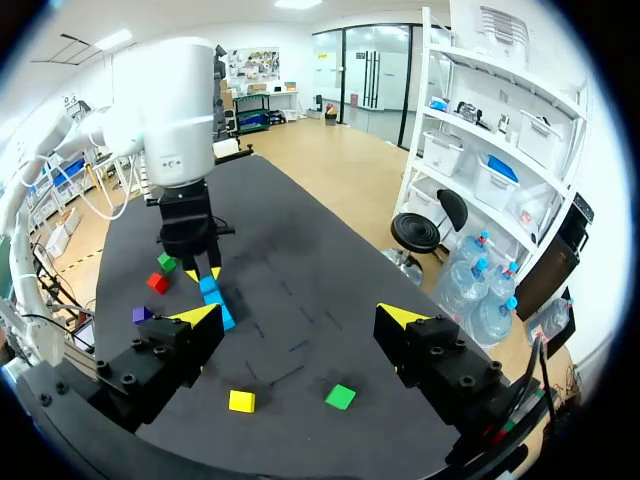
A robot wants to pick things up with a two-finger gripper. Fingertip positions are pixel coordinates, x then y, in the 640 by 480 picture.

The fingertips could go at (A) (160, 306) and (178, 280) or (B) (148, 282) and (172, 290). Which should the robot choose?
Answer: B

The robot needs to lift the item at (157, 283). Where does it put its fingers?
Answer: [[150, 299], [168, 273]]

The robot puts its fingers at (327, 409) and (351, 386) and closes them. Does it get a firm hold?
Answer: Yes

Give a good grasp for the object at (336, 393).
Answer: [[323, 389], [355, 405]]

